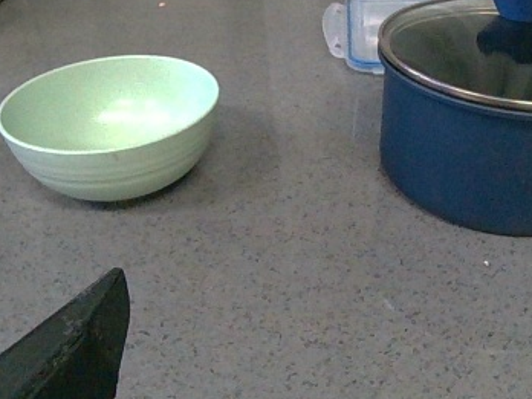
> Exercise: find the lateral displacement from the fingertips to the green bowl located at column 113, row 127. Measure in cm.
Left 15.5 cm
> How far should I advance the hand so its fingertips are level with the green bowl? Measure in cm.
About 31.0 cm
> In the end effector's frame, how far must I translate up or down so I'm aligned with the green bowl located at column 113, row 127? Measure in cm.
Down 13.5 cm
